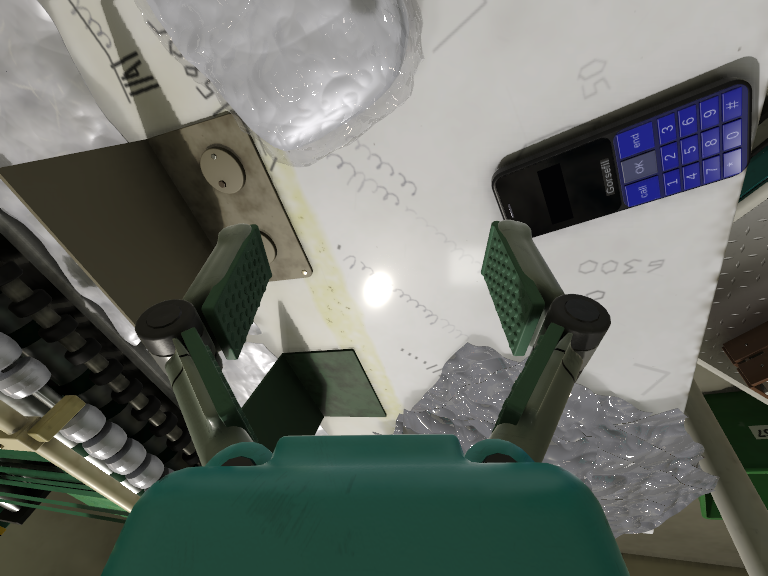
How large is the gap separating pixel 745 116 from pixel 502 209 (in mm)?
115

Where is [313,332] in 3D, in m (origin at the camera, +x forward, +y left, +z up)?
(0.348, 0.069, -0.043)

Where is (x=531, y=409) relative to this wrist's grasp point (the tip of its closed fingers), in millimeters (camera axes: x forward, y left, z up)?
(-60, -35, -38)

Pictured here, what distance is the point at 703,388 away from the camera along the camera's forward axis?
48.95 inches

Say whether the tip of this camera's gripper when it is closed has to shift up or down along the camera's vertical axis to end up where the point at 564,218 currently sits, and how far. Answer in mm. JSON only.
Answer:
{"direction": "up", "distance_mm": 29}

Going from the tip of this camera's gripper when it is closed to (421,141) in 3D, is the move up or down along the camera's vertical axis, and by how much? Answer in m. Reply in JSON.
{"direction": "up", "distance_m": 0.077}

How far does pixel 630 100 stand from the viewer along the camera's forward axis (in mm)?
182

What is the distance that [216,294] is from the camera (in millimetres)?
103

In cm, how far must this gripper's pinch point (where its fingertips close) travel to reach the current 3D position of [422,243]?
13.0

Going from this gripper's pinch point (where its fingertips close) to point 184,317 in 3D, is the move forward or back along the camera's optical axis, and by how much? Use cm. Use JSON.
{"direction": "back", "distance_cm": 4.1}

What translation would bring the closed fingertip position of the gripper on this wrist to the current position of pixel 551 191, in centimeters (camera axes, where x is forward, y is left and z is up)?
(7.1, -10.0, 4.4)

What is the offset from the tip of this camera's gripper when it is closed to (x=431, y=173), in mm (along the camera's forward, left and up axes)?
(91, -33, 61)

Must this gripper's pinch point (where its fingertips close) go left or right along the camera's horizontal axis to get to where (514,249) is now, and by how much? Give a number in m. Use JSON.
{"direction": "right", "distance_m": 0.046}

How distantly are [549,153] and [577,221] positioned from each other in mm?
46

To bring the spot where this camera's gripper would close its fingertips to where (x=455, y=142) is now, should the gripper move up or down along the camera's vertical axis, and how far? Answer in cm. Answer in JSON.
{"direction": "up", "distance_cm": 7.4}

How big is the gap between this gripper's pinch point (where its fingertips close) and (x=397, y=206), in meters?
0.120

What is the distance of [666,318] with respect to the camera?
0.836 feet

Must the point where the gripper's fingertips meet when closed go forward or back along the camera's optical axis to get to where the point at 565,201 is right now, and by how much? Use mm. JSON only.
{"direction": "forward", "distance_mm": 73}

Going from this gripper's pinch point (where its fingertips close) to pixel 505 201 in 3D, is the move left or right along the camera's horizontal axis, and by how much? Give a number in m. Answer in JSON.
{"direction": "right", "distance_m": 0.077}

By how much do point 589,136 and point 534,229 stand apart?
0.189 ft
